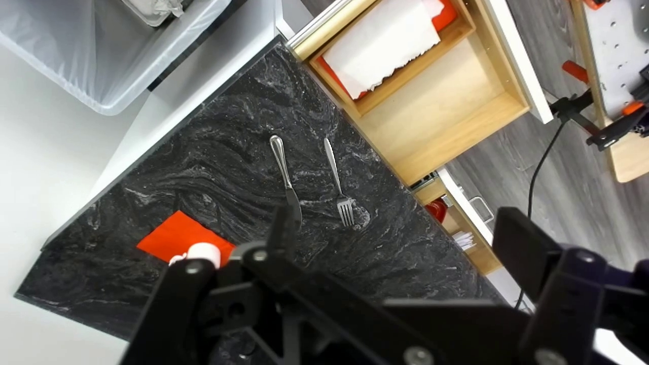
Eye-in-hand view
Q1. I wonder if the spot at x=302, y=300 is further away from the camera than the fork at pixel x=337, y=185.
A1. no

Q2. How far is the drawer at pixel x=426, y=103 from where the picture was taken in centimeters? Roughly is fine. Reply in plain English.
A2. Maybe 78 cm.

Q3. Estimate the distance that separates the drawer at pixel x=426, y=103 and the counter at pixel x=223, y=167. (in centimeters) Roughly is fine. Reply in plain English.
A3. roughly 44 cm

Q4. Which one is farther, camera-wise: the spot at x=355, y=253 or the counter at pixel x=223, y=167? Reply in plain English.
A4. The spot at x=355, y=253 is more distant.

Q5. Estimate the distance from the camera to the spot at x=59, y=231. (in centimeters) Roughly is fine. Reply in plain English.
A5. Estimated at 69 cm.

